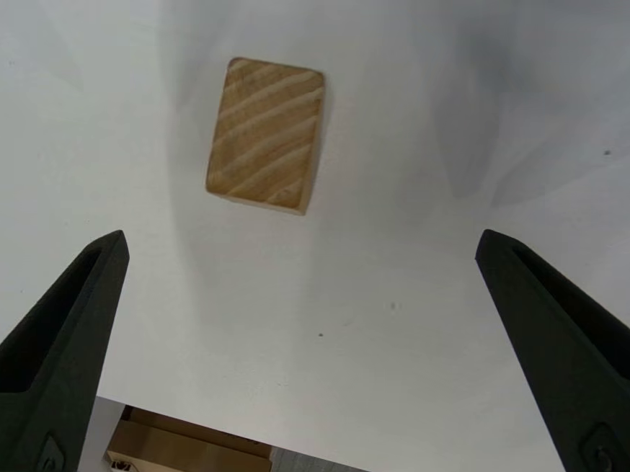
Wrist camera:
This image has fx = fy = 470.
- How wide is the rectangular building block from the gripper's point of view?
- It measures about 0.027 m.
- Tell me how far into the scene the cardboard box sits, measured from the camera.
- Maybe 0.860 m.
